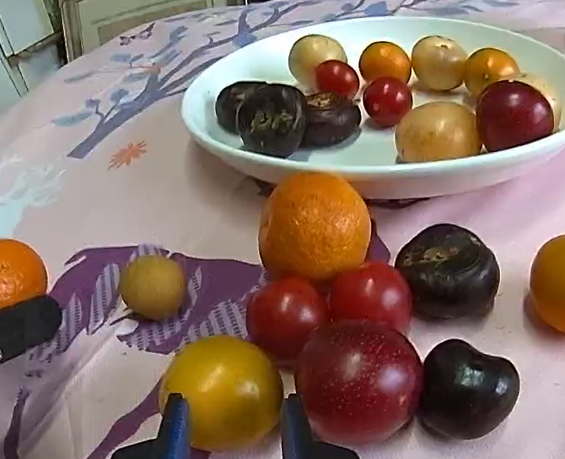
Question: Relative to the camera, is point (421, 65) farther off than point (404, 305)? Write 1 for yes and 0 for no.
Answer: 1

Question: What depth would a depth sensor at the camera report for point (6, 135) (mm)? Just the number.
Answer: 418

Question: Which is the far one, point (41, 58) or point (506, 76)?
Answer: point (41, 58)

